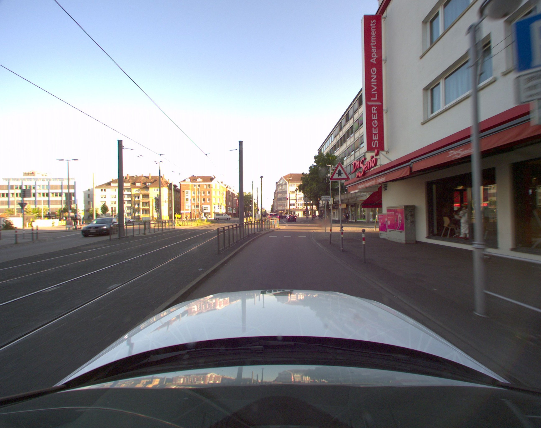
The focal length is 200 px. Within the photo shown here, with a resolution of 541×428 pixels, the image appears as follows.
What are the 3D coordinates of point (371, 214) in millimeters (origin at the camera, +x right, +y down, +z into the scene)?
(13972, 189, 29027)

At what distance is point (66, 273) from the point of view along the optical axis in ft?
17.0

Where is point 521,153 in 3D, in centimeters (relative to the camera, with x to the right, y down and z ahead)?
(652, -154, 533)

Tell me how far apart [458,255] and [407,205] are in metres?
3.46

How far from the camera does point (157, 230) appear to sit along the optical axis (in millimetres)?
17395

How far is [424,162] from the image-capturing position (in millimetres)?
5225

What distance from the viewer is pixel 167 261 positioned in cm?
661

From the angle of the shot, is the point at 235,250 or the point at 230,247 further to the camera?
the point at 230,247

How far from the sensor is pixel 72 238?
1514cm

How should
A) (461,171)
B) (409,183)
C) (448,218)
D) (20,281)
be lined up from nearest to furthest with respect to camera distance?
(20,281)
(461,171)
(448,218)
(409,183)

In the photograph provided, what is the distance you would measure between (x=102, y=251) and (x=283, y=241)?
838 cm

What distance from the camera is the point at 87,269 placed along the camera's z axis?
5.62 metres

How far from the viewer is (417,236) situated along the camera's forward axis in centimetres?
920

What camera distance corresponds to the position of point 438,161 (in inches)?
188

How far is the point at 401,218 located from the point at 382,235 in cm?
226

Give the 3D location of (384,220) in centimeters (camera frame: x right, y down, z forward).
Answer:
(608, 41, 1116)

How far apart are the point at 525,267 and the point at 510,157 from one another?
2911 mm

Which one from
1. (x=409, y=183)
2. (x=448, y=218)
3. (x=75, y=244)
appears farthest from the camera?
(x=75, y=244)

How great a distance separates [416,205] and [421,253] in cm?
301

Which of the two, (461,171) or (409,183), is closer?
(461,171)

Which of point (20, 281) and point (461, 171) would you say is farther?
point (461, 171)

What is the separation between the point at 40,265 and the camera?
636 cm

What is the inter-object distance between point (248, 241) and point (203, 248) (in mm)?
2598
